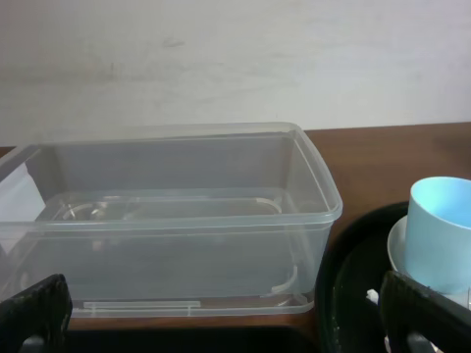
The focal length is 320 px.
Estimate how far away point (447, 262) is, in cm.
26.0
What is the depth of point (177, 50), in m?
0.55
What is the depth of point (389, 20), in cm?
54.3
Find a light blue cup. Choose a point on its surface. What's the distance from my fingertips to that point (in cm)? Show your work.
Where the fingertips would meet: pixel (224, 289), depth ≈ 9.5 cm
Light blue cup: pixel (465, 217), depth ≈ 28.7 cm
Ahead = object depth - fingertip depth = 28.7 - 9.5 = 19.2 cm
Right of the fingertips ≈ 21.8 cm
Down from the fingertips ≈ 0.3 cm
Distance = √(ahead² + right² + down²) = √(19.2² + 21.8² + 0.3²) = 29.1 cm
